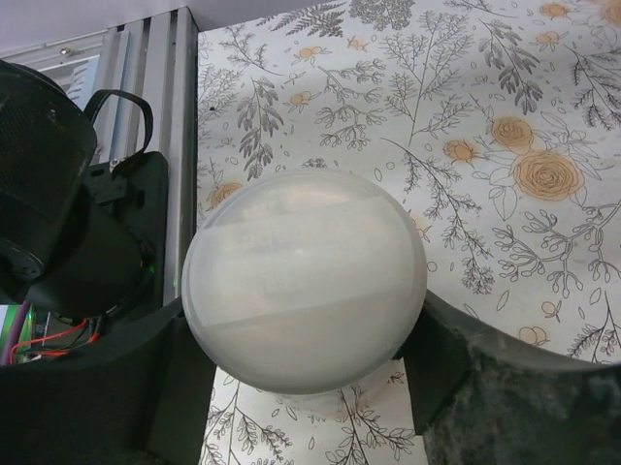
The real-world distance between pixel (542, 192) and pixel (225, 23) is approximately 0.366 m.
The estimated distance from pixel (340, 187) to pixel (179, 229) is 0.186 m.
As for pixel (225, 23) and pixel (542, 192), the farther away is pixel (225, 23).
Of the two, pixel (179, 34) and pixel (179, 229), the farther is pixel (179, 34).
